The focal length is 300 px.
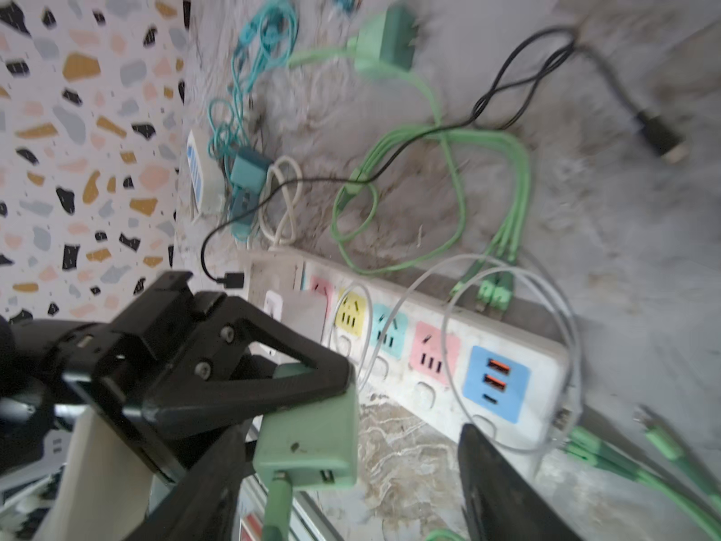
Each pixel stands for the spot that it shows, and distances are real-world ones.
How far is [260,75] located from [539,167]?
39.1 centimetres

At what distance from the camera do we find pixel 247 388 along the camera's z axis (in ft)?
0.40

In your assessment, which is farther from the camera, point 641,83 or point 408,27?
point 408,27

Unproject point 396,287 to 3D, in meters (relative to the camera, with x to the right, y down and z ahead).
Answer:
(0.030, 0.013, 0.257)

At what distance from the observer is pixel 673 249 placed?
0.16 m

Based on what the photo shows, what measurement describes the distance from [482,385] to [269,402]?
13.6 cm

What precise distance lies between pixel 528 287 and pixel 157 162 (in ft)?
2.56

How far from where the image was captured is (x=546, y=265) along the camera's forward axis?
0.20 meters

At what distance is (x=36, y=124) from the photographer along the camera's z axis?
52.7cm

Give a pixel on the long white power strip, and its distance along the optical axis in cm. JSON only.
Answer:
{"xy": [431, 361], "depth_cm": 21.7}

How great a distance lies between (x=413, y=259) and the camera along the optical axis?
0.26m

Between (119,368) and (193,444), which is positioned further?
(193,444)

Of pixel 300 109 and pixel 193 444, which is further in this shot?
pixel 300 109

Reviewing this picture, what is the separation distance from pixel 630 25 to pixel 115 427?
12.41 inches

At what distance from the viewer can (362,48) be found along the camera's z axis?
0.26m

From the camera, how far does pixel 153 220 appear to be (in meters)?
0.69

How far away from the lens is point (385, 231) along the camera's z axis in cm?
28.1

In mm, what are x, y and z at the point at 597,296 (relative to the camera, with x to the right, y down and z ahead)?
(138, 14, 180)

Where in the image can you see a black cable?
(508, 85)
